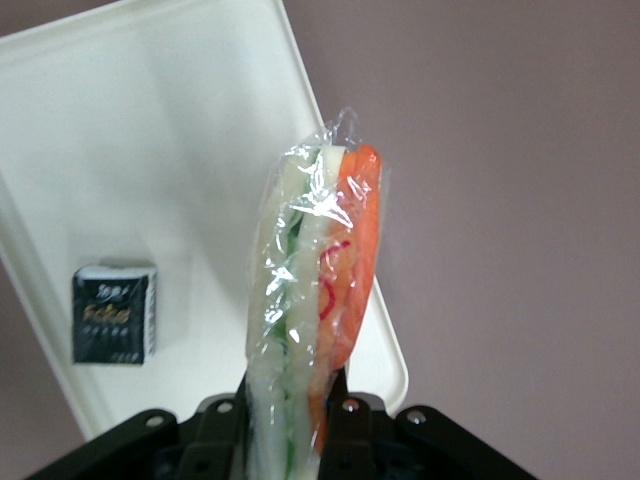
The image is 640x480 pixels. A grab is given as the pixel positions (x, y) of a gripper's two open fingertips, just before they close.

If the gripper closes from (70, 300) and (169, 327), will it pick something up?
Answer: Yes

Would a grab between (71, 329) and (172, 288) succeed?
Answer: Yes

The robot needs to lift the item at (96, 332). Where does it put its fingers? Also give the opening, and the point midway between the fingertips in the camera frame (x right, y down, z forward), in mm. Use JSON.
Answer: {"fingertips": [[69, 275], [172, 281]], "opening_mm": 79, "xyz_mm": [-162, 30, 305]}

